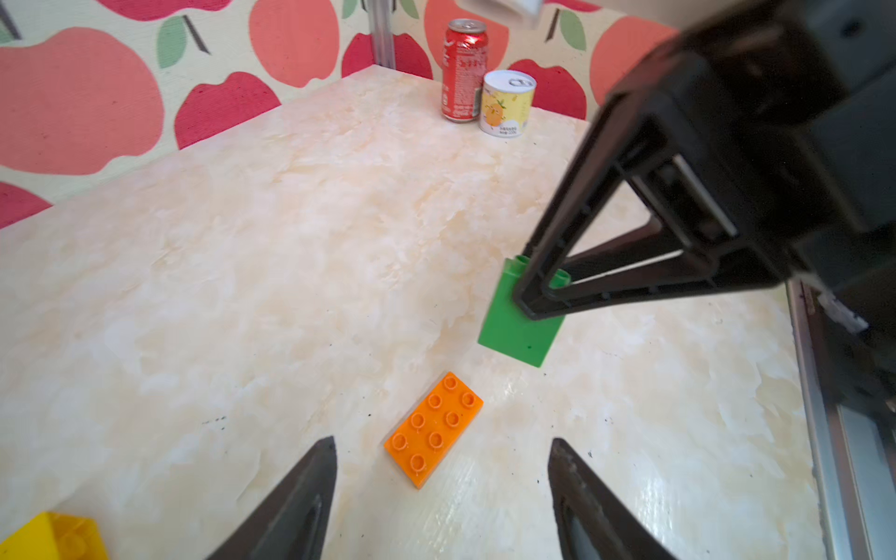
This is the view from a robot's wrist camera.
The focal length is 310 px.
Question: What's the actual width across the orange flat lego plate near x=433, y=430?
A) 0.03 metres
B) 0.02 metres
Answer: A) 0.03 metres

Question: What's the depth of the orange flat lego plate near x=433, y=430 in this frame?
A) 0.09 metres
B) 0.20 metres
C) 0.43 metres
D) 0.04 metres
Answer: B) 0.20 metres

